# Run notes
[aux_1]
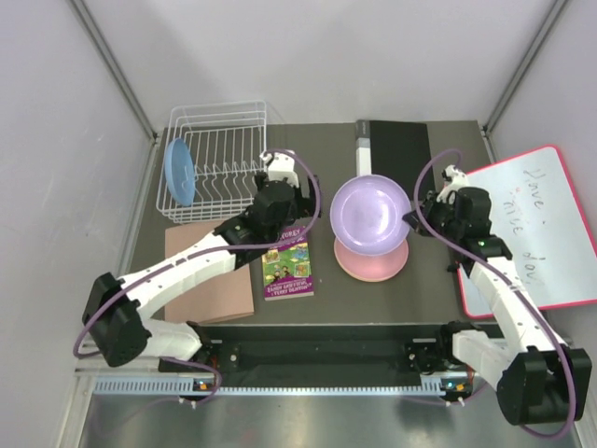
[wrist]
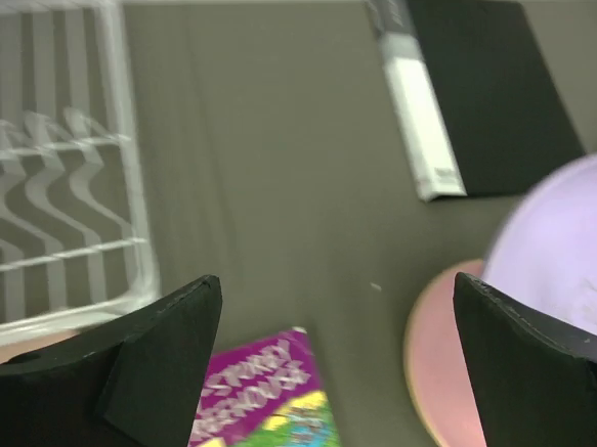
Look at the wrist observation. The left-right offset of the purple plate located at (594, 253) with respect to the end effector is 0.16 metres to the right.
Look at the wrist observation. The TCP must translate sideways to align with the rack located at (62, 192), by 0.26 metres to the left.
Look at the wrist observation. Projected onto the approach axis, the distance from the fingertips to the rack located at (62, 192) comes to 0.19 metres.
